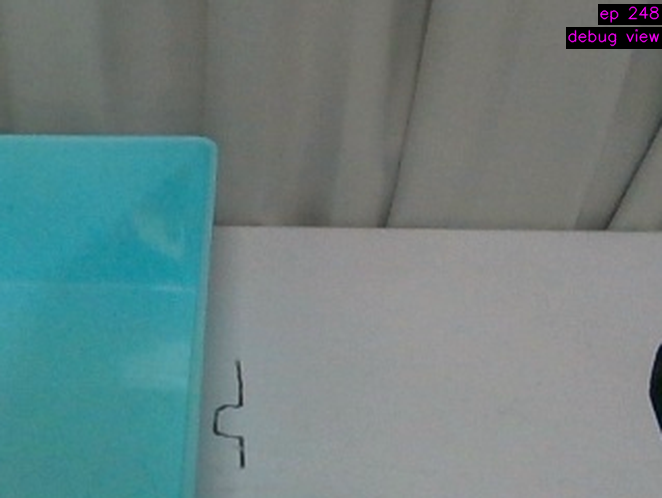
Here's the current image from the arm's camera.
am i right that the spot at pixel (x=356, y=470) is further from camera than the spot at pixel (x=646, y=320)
nope
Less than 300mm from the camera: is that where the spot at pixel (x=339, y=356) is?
nope
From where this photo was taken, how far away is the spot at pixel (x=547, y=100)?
approximately 521mm
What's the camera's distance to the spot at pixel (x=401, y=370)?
approximately 474mm
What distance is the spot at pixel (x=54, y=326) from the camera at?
approximately 469mm
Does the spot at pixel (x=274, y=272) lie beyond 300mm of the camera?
yep
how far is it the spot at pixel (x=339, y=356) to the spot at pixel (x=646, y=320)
approximately 194mm
